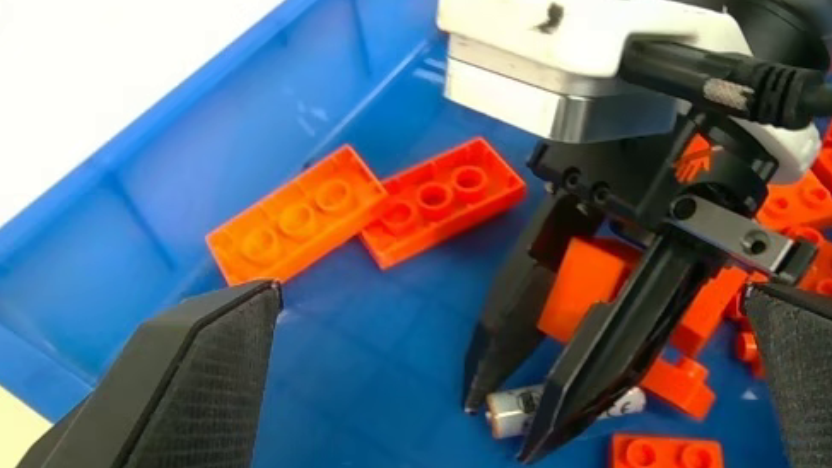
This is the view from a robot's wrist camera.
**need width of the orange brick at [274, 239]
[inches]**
1 inch

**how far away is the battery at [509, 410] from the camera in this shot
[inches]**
8 inches

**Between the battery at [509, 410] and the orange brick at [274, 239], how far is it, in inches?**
4 inches

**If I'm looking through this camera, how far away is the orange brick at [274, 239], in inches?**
9 inches

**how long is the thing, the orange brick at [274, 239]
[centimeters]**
6 centimeters

